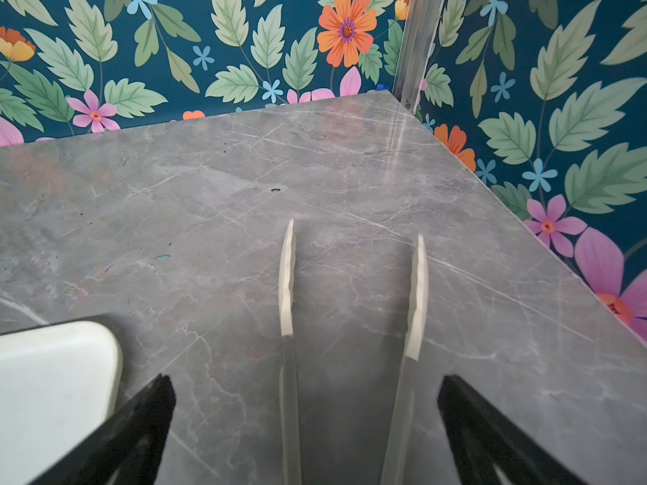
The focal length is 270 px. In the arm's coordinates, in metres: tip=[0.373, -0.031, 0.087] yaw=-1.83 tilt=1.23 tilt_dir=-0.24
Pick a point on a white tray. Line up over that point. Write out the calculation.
White tray: at (2, 399)
Going straight down, the gripper lands at: (308, 435)
Offset right in the picture: about -0.177 m
Offset up in the picture: about 0.017 m
Picture right, in the arm's axes = (cos(yaw), sin(yaw)) = (cos(-1.83), sin(-1.83)) = (-0.256, -0.967)
Picture up, in the arm's axes = (-sin(yaw), cos(yaw)) = (0.967, -0.256)
Move = offset right * picture right + offset up * picture up = -0.177 * (-0.256, -0.967) + 0.017 * (0.967, -0.256) = (0.062, 0.167) m
Goal = tip + move = (0.373, -0.031) + (0.062, 0.167) = (0.435, 0.136) m
Length of the move = sqrt(0.062^2 + 0.167^2) = 0.178 m
Lined up before the move (within 0.02 m)? 0.178 >= 0.02, so no
